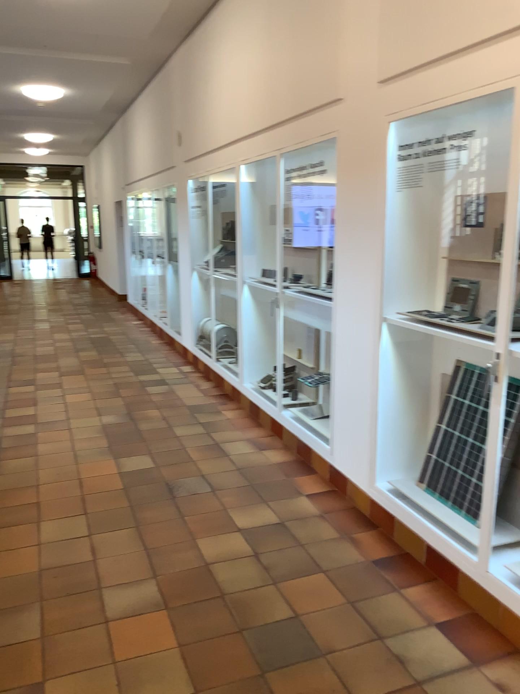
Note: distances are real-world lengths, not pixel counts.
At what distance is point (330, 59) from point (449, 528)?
2.57 m

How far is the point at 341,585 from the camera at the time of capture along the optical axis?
263 cm

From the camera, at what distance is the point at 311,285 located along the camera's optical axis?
176 inches

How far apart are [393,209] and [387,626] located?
1.99 meters

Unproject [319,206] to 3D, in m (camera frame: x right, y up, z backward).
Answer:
(0.47, 1.04, -4.50)

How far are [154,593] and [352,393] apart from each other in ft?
4.99

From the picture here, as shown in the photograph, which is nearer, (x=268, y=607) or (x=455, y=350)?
(x=268, y=607)

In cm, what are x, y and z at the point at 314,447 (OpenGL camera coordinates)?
(38, -74, -394)

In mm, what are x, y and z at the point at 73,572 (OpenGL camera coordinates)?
(-881, -1103, -2727)

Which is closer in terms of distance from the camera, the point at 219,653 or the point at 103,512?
the point at 219,653

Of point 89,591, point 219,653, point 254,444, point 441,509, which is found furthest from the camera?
point 254,444

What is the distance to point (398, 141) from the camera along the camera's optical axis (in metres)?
3.01

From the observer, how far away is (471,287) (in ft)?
9.22

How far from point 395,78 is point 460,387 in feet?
5.04

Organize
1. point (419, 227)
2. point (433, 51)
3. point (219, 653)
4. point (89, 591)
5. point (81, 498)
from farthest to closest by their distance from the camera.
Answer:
point (81, 498) > point (419, 227) > point (89, 591) > point (433, 51) > point (219, 653)

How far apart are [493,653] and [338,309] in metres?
1.86

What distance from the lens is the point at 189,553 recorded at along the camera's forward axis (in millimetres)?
2887

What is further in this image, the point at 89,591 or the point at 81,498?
the point at 81,498

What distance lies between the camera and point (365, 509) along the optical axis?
326 centimetres

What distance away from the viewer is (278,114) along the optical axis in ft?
12.8

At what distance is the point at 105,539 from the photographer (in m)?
3.01

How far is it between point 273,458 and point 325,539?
1.10m

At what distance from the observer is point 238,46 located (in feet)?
14.8
